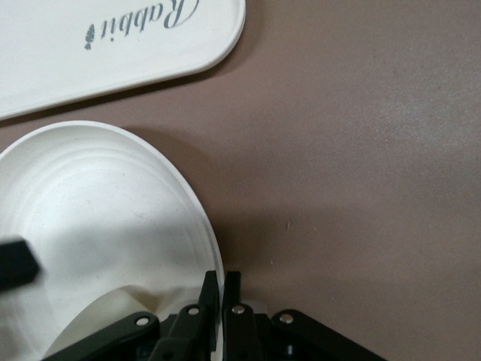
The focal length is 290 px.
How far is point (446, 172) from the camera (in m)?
0.140
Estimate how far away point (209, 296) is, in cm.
13.1
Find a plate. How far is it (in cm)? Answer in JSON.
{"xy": [110, 219], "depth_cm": 18.1}
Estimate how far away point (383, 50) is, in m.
0.147
